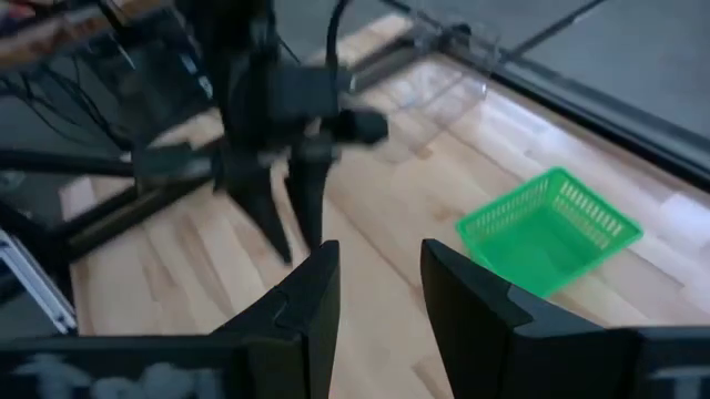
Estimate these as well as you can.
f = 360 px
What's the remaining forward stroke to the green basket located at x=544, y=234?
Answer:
29.2 cm
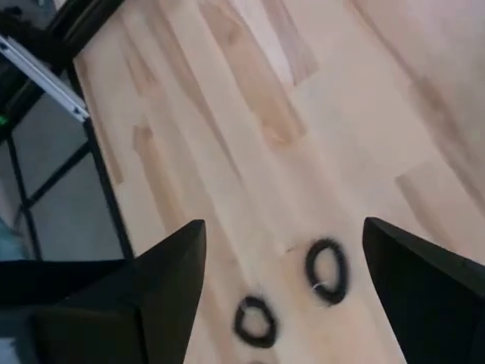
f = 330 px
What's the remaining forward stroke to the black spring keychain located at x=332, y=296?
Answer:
14.3 cm
